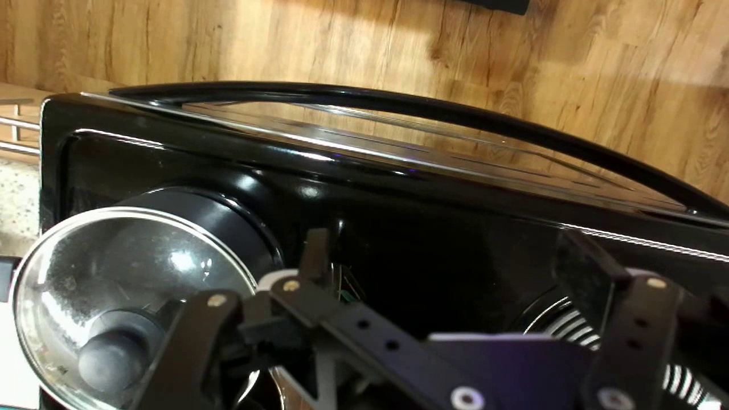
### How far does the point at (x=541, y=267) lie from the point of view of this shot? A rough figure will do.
17 inches

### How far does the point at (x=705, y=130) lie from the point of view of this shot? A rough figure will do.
51 inches

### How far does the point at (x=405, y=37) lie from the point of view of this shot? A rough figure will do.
48 inches

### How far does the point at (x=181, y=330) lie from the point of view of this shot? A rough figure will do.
4 inches

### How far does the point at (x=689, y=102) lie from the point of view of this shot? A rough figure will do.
50 inches

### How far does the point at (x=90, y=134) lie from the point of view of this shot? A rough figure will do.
15 inches

